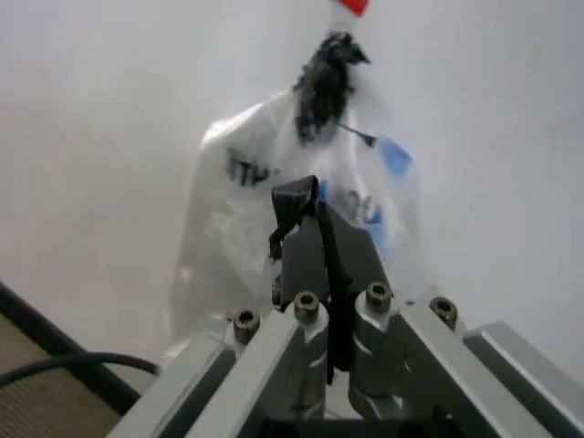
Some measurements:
Is the point at [98, 258] nearer the camera than the point at [218, 140], or is it the reverse?
Answer: The point at [218, 140].
Given the point at [432, 171] and the point at [161, 203], return the one closer to the camera.
Answer: The point at [432, 171].
Tell me how far into the scene the point at [64, 88] sits, measured from the camera.
Answer: 61.3 centimetres.
How far does the point at [372, 331] lie from the point of view of this shot?
Answer: 8.3 centimetres.
Give the depth of the point at [159, 320] relative to the camera.
Answer: 57.3 centimetres.
